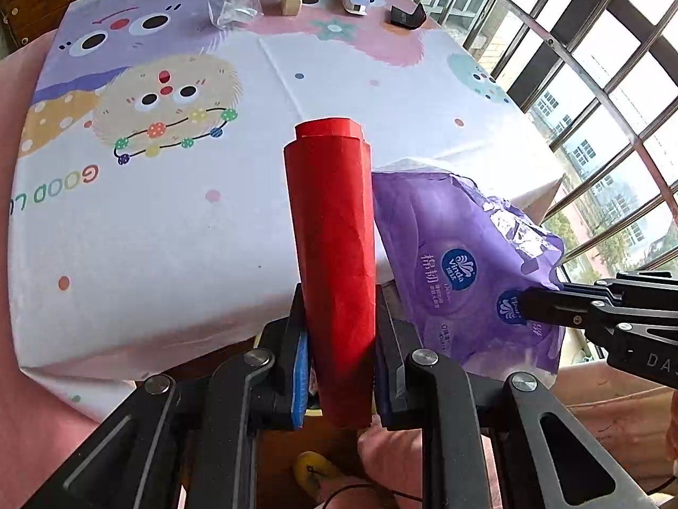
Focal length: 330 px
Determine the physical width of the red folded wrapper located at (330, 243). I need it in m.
approximately 0.020 metres
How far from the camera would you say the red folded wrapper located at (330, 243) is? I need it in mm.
approximately 82 millimetres
